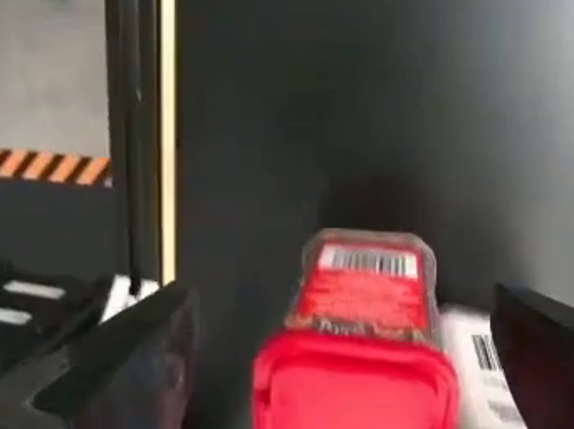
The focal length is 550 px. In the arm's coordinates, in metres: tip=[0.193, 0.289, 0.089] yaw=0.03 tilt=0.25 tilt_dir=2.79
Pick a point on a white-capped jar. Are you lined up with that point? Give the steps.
White-capped jar: pixel (482, 394)
Spot straight below the gripper: (383, 195)
Offset right in the image ≈ 0.035 m
Offset up in the image ≈ -0.050 m
Image right, in the arm's axes = (cos(yaw), sin(yaw)) = (cos(0.03), sin(0.03)) = (1.000, 0.030)
Image up, in the arm's axes = (-sin(yaw), cos(yaw)) = (-0.030, 1.000)
Move = offset right · image right + offset up · image up = 0.035 · (1.000, 0.030) + (-0.050) · (-0.030, 1.000) = (0.037, -0.049) m
Target = tip + move = (0.193, 0.289) + (0.037, -0.049) = (0.230, 0.240) m
Length of the move = √(0.037² + (-0.049)²) = 0.061 m
Lined up (within 0.02 m)? 0.061 ≥ 0.02, so no
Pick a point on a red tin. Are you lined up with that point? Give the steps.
Red tin: pixel (354, 372)
Spot straight below the gripper: (383, 195)
Offset right in the image ≈ 0.000 m
Offset up in the image ≈ -0.023 m
Image right, in the arm's axes = (cos(yaw), sin(yaw)) = (cos(0.03), sin(0.03)) = (1.000, 0.030)
Image up, in the arm's axes = (-sin(yaw), cos(yaw)) = (-0.030, 1.000)
Move = offset right · image right + offset up · image up = 0.000 · (1.000, 0.030) + (-0.023) · (-0.030, 1.000) = (0.001, -0.023) m
Target = tip + move = (0.193, 0.289) + (0.001, -0.023) = (0.194, 0.266) m
Length of the move = √(0.001² + (-0.023)²) = 0.023 m
Lined up (within 0.02 m)? 0.023 ≥ 0.02, so no
